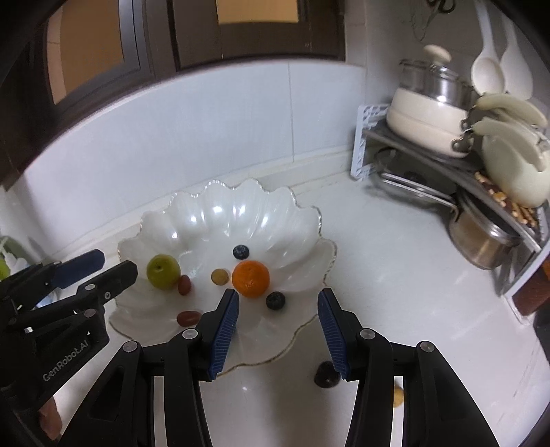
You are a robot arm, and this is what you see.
[request] Depth estimate for the point at (321, 331), please. Measure in inches. Roughly is fine. Number only.
[reply] 9
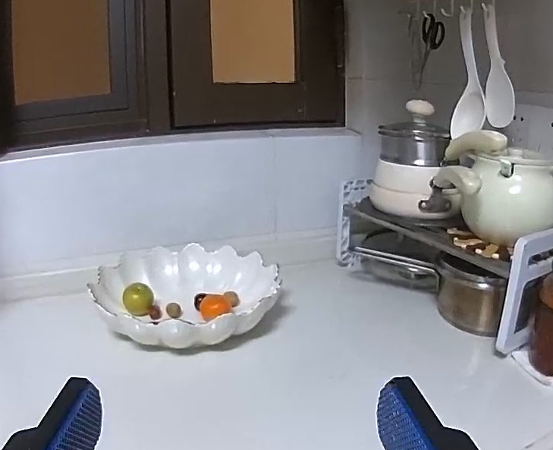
[request] Depth estimate for the point at (17, 231), please. Measure in inches. Roughly is fine. Number only.
[reply] 28
